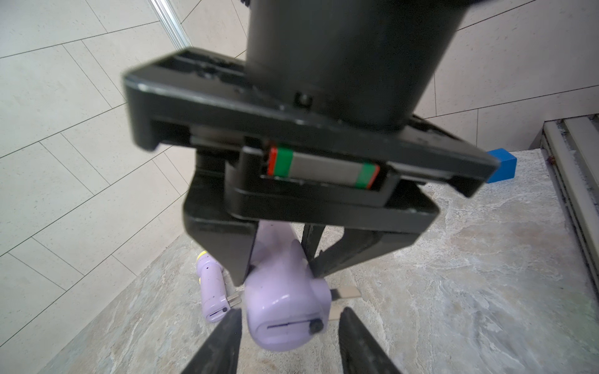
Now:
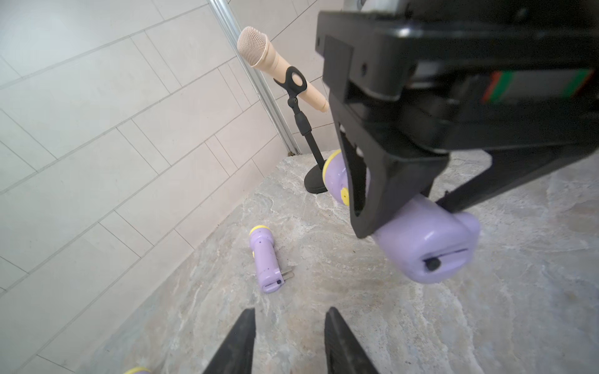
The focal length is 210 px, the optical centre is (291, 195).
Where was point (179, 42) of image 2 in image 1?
[124, 55]
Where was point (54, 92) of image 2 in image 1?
out of view
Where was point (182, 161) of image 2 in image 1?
[123, 180]
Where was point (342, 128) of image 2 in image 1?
moved
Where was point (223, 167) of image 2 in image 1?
[172, 186]
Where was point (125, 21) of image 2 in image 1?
[57, 27]
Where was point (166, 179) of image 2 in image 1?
[103, 200]
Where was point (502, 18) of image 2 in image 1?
moved
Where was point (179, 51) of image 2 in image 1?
[124, 65]
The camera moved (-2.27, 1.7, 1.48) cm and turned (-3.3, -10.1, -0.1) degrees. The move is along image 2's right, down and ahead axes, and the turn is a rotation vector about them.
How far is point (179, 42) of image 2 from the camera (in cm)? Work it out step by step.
In image 1: (124, 55)
Lens distortion: small, but non-square pixels can throw off triangulation
Depth by eye ~ 53.3 cm
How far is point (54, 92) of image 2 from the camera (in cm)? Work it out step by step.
In image 1: out of view, so can't triangulate
Depth by eye ~ 40.9 cm
